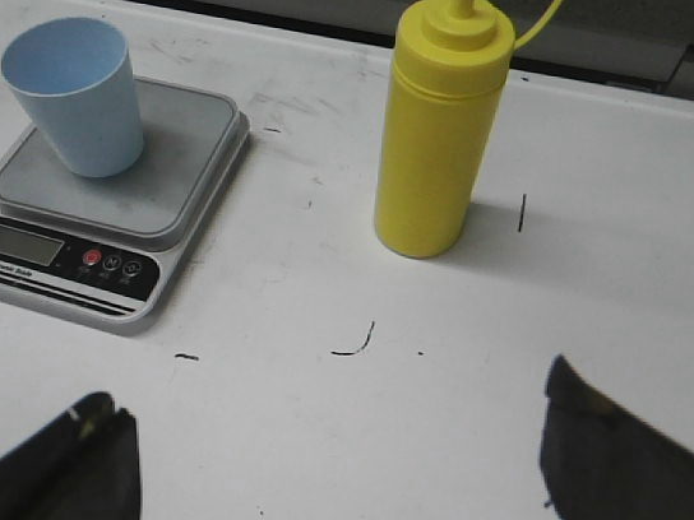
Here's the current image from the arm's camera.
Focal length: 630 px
Identify which of the scale at (87, 250) and the bottle is farther from the gripper's fingertips. the scale
To get the bottle over to the cup, would it have to go right or left in the image? left
Down or up: in the picture, where is the cup compared with the scale at (87, 250)? up
Would the fingertips stop short of being level with the cup if the gripper moved 700 mm the way it points? Return a boolean. false
